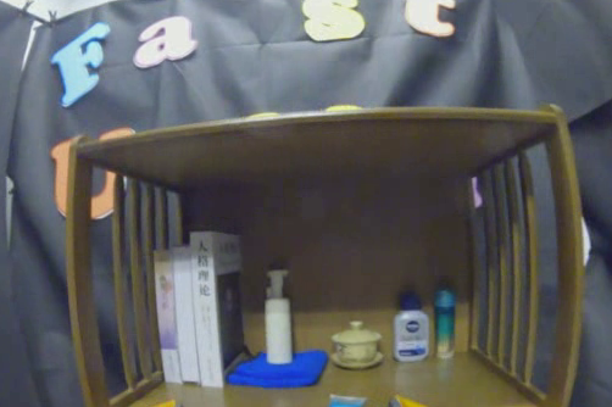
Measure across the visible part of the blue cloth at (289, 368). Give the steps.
Physical span ≈ 15.0 cm
Edge pixels: (230, 372), (324, 367)
Apparent span = sqrt((324 - 230)^2 + (372 - 367)^2) = 94 px
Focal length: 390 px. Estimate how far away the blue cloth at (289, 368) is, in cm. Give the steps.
Distance = focal length * physical span / apparent span = 390 * 15.0 / 94 = 62.2 cm
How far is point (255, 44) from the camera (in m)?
1.110
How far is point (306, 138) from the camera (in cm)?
42.5
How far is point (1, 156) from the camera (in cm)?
97.7
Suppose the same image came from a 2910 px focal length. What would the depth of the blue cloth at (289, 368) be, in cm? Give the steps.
Distance = focal length * physical span / apparent span = 2910 * 15.0 / 94 = 464.4 cm
